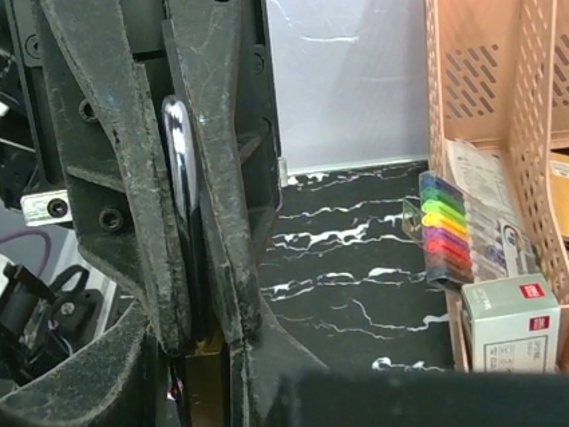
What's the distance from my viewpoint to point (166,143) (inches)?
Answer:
4.3
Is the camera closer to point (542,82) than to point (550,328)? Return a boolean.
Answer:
false
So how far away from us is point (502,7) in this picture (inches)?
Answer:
21.0
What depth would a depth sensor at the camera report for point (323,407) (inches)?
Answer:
1.3
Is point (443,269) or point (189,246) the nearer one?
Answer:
point (189,246)
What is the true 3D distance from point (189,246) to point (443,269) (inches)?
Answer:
13.8
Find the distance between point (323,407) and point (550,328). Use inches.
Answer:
15.9
